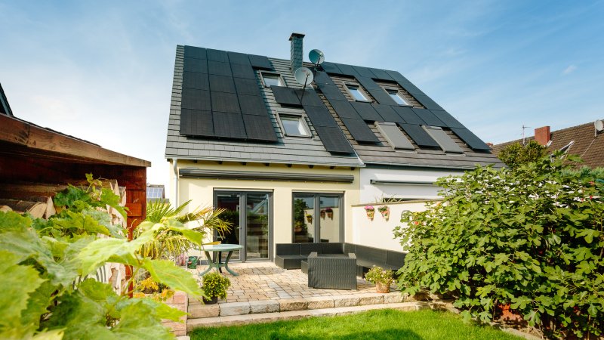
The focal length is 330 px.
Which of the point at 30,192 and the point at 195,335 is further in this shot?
the point at 195,335

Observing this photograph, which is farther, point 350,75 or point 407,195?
point 350,75

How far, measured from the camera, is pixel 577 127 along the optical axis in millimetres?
19594

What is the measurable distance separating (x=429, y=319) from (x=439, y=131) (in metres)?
9.23

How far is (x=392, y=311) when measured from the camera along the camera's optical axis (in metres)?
5.70

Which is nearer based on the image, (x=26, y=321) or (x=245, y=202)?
(x=26, y=321)

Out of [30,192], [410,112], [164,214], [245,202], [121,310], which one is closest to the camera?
[121,310]

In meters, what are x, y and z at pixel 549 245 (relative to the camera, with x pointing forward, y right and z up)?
(4.47, 3.35, -1.02)

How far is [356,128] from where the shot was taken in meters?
11.7

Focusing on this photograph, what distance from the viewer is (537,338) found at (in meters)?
4.62

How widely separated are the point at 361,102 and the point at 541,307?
10182 millimetres

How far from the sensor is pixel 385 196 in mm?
10836

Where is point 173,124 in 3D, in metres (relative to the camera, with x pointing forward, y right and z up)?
(9.60, -3.74, 1.33)

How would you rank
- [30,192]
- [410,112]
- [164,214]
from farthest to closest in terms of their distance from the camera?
[410,112], [164,214], [30,192]

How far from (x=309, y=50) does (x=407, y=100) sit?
16.2ft

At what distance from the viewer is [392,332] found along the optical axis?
475cm

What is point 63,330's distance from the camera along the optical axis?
0.54m

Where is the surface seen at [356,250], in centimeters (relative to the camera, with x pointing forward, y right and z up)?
(923, 153, -225)

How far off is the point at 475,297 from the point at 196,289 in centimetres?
570

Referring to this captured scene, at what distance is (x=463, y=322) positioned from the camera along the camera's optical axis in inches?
198

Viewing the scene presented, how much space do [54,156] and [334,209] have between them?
961 cm

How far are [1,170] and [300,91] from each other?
39.0ft

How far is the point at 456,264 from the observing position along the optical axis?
16.9ft
